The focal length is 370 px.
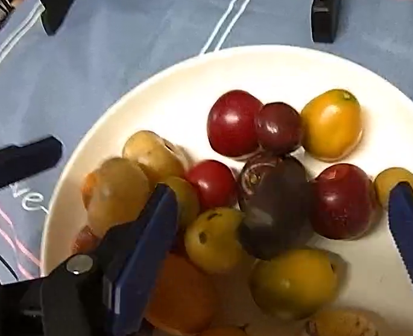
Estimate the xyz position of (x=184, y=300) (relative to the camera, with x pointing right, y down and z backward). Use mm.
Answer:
(-13, 66, -177)

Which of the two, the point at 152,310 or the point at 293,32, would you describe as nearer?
the point at 152,310

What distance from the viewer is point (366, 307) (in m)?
0.171

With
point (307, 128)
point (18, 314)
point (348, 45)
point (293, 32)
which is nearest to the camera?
point (18, 314)

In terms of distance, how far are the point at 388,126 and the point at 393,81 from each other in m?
0.051

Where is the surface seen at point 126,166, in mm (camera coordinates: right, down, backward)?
(-42, 0, -192)

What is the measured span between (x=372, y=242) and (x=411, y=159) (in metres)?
0.051

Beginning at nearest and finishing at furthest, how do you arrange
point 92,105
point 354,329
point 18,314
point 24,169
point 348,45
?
point 18,314
point 354,329
point 24,169
point 348,45
point 92,105

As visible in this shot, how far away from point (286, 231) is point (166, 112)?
0.436ft

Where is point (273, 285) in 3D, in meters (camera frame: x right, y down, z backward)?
(0.029, 0.058, -0.171)

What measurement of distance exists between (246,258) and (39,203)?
0.605 feet

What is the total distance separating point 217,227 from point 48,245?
12.6 cm

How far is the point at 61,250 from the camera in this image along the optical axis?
9.36 inches

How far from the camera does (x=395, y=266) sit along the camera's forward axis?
0.173 meters

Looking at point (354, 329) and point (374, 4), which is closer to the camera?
point (354, 329)

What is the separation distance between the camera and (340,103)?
0.188 meters

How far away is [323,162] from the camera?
0.214m

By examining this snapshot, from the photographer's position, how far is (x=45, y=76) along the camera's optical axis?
0.370m

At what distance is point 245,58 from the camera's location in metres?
0.241

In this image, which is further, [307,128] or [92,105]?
[92,105]

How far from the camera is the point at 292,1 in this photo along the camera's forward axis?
0.295 metres

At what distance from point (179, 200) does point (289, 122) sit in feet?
0.229

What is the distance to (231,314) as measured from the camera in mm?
201
